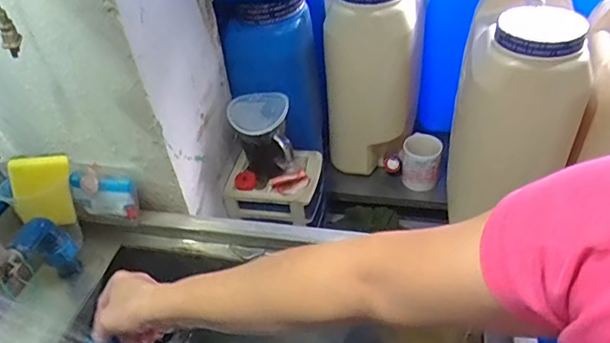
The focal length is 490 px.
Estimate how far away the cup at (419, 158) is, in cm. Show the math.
Edge pixels: (422, 133), (422, 191)
True size ~ 12.6 cm
Apparent size = 191 - 133 = 58 px
Depth = focal length * true size / apparent size = 490 * 12.6 / 58 = 106.4 cm
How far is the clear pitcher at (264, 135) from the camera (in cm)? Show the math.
Edge pixels: (259, 92), (260, 177)
True size ~ 15.1 cm
Apparent size = sqrt((260 - 259)**2 + (177 - 92)**2) = 85 px
Depth = focal length * true size / apparent size = 490 * 15.1 / 85 = 87.0 cm
